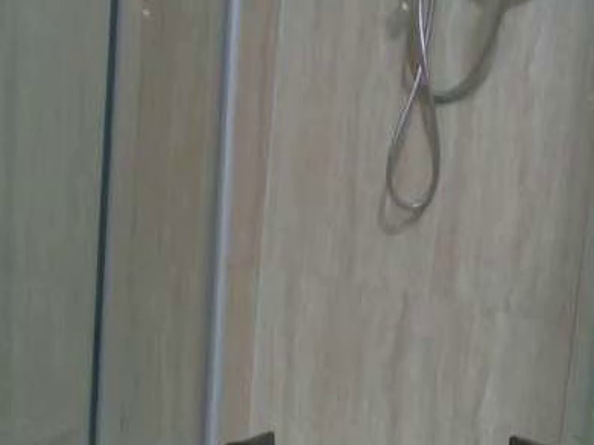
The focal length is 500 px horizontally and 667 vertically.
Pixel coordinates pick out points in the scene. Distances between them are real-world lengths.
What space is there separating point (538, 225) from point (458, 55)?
1.109 feet

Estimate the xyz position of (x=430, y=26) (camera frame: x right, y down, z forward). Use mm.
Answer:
(309, -336, 1128)

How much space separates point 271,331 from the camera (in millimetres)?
1264

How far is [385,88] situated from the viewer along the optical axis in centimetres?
116.7

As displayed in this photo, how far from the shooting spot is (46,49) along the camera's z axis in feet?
2.246

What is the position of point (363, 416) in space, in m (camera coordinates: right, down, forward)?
(0.161, 0.348, 1.145)

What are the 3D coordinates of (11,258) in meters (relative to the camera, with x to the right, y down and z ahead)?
(-0.384, 0.040, 0.733)

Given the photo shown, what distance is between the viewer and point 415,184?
112.1 centimetres

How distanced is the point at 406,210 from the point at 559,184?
33.5 cm

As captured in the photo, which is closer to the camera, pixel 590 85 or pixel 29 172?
pixel 29 172

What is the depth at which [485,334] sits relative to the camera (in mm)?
1029

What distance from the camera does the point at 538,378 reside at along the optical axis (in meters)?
0.973

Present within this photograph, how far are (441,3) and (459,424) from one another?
28.21 inches

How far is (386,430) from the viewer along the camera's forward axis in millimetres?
1118

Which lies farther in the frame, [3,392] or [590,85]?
[590,85]

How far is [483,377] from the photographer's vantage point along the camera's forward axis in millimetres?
1025

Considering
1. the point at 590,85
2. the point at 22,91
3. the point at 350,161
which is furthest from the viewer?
the point at 350,161

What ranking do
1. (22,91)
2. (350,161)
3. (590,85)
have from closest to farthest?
(22,91), (590,85), (350,161)

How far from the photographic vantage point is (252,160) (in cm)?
123.8

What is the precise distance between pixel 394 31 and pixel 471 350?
58.2 centimetres

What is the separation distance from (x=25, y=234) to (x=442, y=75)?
836 mm

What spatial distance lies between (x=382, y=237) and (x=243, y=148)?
361mm

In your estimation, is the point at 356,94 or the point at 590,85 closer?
the point at 590,85
